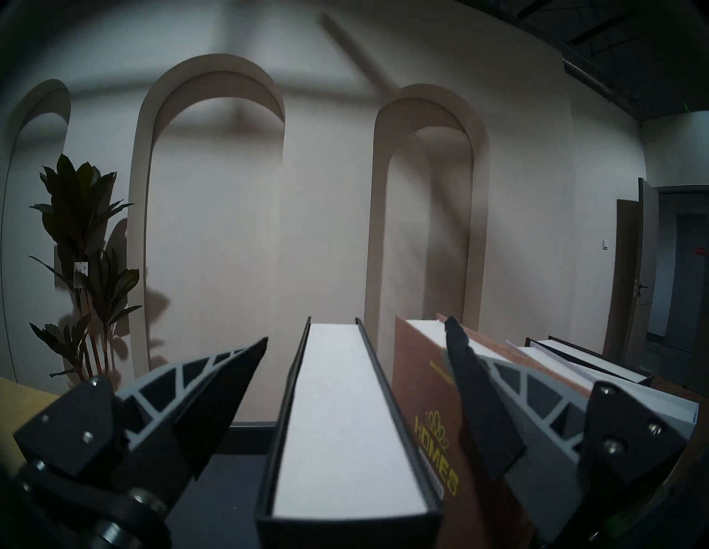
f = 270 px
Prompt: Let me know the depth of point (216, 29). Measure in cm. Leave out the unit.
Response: 122.1

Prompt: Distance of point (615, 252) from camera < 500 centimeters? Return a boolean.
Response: true

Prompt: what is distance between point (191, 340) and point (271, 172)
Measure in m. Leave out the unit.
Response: 1.119

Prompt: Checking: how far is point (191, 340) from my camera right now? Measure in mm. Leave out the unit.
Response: 1551

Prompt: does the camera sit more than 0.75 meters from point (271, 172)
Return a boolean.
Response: true

